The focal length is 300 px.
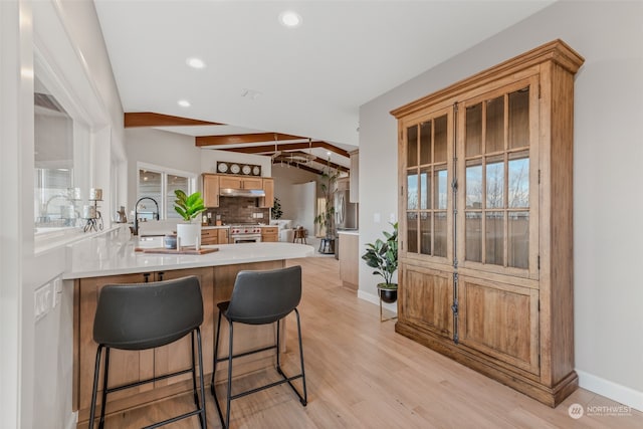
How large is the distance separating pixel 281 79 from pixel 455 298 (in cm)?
277

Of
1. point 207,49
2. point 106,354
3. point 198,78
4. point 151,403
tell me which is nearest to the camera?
point 106,354

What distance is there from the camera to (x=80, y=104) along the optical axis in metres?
2.37

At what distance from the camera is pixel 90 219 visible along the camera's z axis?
2.46m

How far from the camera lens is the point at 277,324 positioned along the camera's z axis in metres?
2.27

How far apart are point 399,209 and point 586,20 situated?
1846 mm

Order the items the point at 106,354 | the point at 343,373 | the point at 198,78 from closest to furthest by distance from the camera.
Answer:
1. the point at 106,354
2. the point at 343,373
3. the point at 198,78

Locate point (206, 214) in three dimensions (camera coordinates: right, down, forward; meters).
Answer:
(-2.82, 0.00, 7.45)

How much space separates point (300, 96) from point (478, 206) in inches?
99.3

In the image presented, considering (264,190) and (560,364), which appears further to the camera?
(264,190)

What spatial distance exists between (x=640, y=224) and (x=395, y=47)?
2.16 meters

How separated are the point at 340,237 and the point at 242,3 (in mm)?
3431

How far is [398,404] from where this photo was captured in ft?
6.19

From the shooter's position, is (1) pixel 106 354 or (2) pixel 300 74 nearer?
(1) pixel 106 354

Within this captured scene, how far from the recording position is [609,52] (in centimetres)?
192

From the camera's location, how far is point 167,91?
12.1 feet

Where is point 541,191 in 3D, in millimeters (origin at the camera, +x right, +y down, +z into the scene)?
(1374, -145, 1900)

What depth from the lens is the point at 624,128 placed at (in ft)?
6.10

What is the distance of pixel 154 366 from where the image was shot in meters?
1.83

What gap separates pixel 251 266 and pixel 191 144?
18.5 feet

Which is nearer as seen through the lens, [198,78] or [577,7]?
[577,7]

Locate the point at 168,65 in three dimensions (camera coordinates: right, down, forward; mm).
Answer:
(-1530, -1485, 3031)

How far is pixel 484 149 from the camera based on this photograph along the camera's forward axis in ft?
7.35
